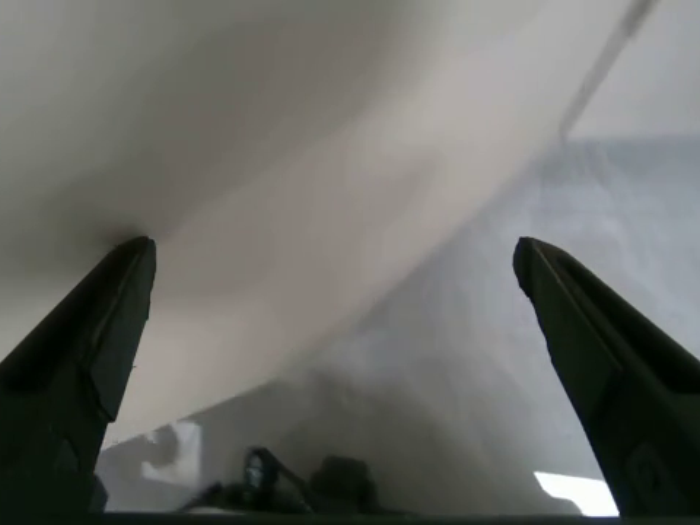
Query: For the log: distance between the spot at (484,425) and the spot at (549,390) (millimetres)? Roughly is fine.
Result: about 90 millimetres
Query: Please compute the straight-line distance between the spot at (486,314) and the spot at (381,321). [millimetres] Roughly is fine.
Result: about 140 millimetres
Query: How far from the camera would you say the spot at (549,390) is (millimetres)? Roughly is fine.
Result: about 614 millimetres
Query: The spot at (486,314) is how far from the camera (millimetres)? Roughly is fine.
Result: about 649 millimetres
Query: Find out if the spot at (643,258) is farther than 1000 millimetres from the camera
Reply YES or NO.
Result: NO
